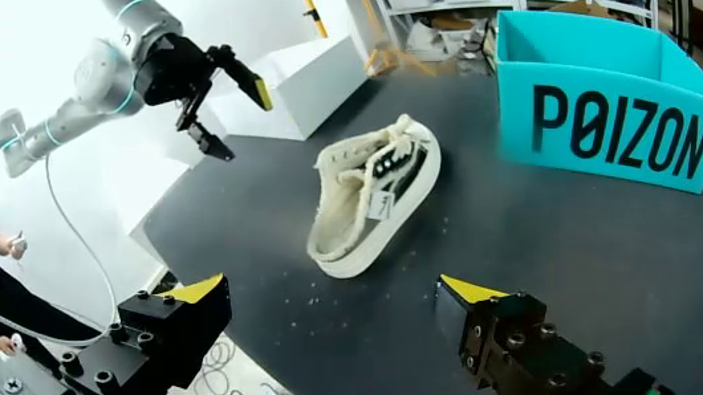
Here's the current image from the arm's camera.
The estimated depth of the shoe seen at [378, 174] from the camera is 32cm.
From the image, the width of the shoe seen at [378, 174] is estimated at 14cm.
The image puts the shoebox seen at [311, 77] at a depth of 59cm.
